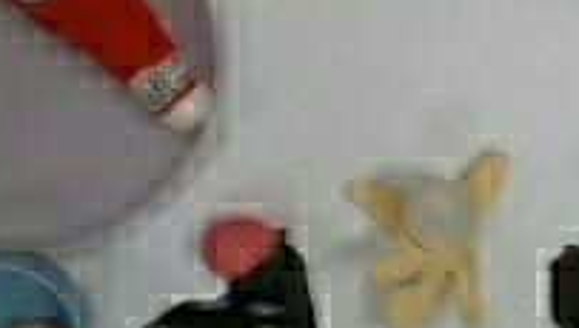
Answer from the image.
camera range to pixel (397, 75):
585 mm
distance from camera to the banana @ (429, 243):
582 mm
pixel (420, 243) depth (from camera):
582 mm
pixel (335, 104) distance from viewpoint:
583 mm
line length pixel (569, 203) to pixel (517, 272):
57 mm
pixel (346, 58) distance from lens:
583 mm
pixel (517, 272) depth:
588 mm
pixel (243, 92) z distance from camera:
579 mm
